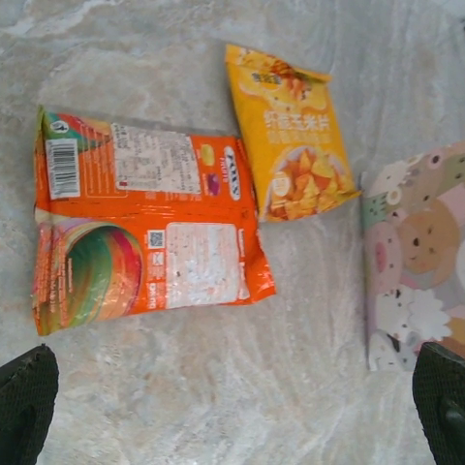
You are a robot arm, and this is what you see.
**Along the gripper's forward direction, how far do the fingertips have left to the white paper bag at x=463, y=281?**
170 mm

**what's the forward distance to the yellow packet at x=294, y=137 from the fingertips along the gripper's axis**
271 mm

**How far does the arm still need to advance before the fingertips are even with the orange snack packet at x=145, y=242?**
139 mm

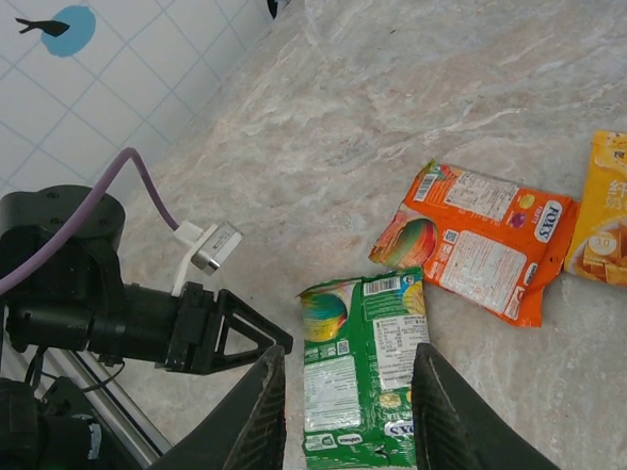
**Along the gripper's forward direction, how far do the fingertips have left to the green packet at x=369, y=331?**
223 mm

